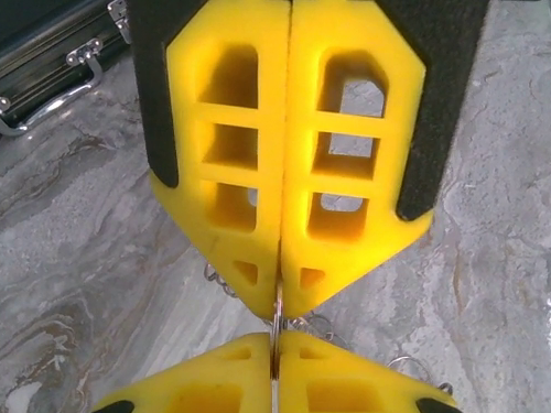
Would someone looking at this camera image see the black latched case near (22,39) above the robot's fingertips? Yes.
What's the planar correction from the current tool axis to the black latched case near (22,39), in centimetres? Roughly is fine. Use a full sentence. In the tool frame, pointing the fingers straight at the black latched case near (22,39) calls for a shift of 21cm left and 4cm up.
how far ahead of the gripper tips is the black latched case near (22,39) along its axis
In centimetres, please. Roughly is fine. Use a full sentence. The remaining forward travel before the fingers are even with the black latched case near (22,39) is 30cm.
